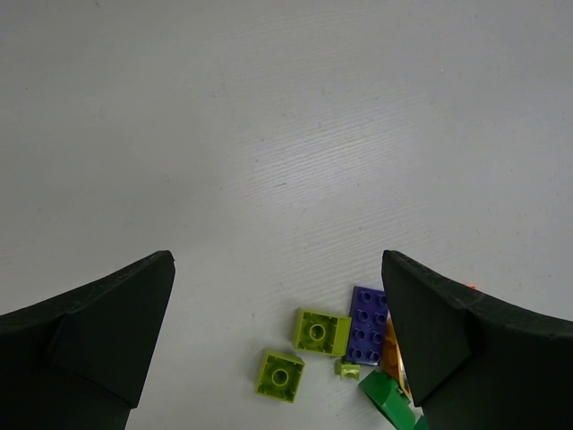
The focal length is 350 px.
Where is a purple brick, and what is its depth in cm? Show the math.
Pixel: (369, 308)
Edges: (362, 363), (371, 288)
Size in the image = √((371 - 362)² + (363 - 288)²) = 76 px
True size ≈ 6.3 cm
Depth = focal length × true size / size in the image = 350 × 6.3 / 76 = 29.0 cm
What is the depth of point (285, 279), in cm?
30.3
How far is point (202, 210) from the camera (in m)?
0.30
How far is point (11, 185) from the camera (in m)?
0.28
